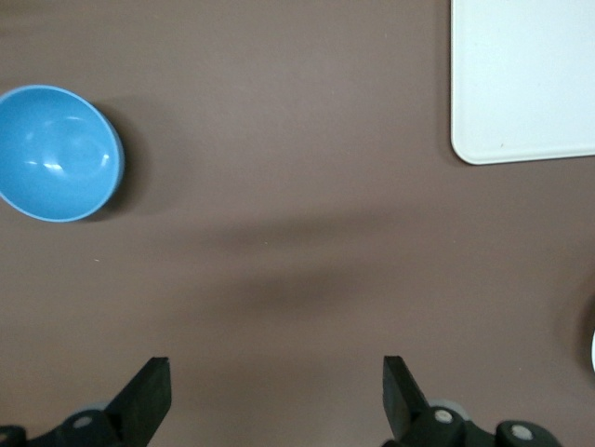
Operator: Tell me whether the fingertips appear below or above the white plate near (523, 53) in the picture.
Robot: below
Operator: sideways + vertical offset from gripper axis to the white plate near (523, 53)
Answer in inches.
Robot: 10.4 inches to the right; 9.4 inches up
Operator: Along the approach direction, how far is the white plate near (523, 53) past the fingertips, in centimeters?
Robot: 26.4 centimeters
